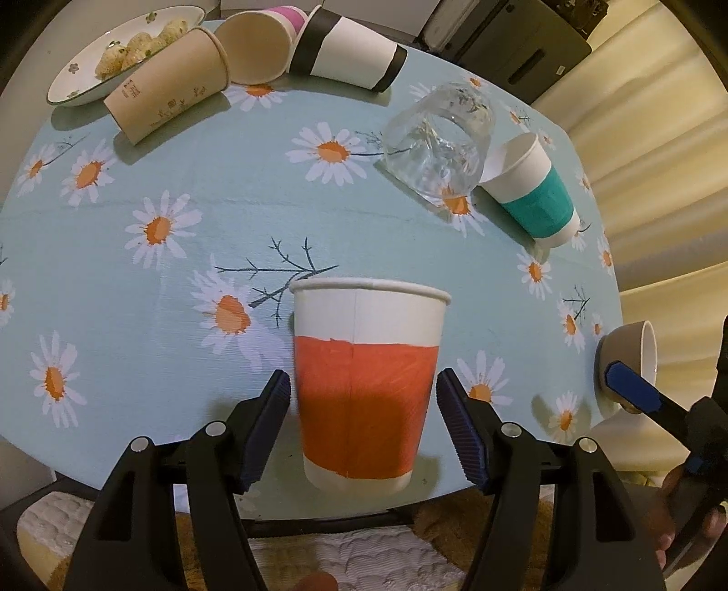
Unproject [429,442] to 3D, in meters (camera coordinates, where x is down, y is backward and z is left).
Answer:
(0.091, -0.165, -0.042)

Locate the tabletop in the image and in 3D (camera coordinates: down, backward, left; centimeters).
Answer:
(191, 273), at (-1.8, -13.9, 10.0)

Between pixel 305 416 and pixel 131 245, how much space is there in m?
0.149

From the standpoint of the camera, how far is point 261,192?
6.35 inches

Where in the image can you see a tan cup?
(165,84)

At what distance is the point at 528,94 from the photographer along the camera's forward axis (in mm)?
767

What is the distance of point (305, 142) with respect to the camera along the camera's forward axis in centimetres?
17.8

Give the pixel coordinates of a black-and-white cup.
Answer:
(348, 49)

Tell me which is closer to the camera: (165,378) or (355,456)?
(355,456)

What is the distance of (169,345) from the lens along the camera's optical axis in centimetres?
12.8

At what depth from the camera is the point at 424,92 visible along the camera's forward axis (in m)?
0.236

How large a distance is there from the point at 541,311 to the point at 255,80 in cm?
32.7

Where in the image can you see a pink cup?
(259, 43)

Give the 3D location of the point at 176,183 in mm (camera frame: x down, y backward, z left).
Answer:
(-80, -143, 125)

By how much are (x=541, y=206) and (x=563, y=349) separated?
0.142 m

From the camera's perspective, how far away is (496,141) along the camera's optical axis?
256 mm

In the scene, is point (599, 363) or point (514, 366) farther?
point (599, 363)

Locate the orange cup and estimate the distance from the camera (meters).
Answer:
(366, 386), 0.096 meters

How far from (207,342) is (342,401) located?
0.089 metres

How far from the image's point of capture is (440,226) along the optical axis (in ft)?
0.655

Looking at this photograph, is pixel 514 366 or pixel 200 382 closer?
pixel 200 382

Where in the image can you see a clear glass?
(439, 141)

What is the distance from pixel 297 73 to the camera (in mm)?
189
